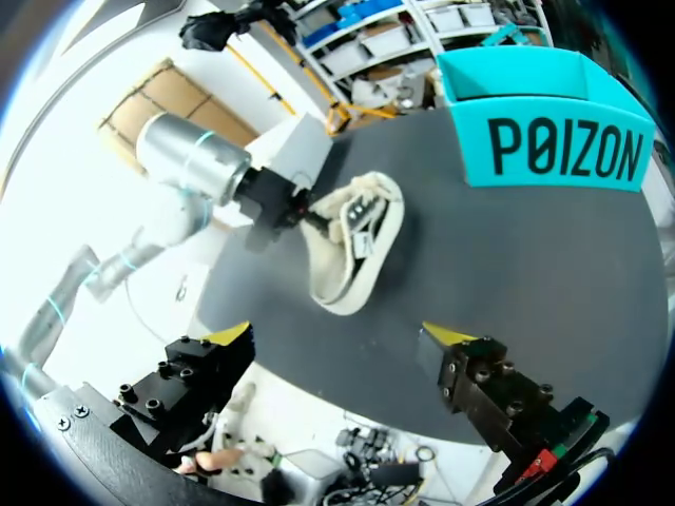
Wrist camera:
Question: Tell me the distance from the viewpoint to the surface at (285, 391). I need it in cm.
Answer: 114.9 cm.

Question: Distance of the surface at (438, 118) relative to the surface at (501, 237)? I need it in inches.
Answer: 14.2 in.

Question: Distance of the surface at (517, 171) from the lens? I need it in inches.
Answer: 9.3 in.

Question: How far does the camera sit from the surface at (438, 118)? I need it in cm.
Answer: 43.9 cm.

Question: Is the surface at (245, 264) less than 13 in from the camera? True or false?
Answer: False.

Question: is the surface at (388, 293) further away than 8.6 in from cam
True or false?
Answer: True.

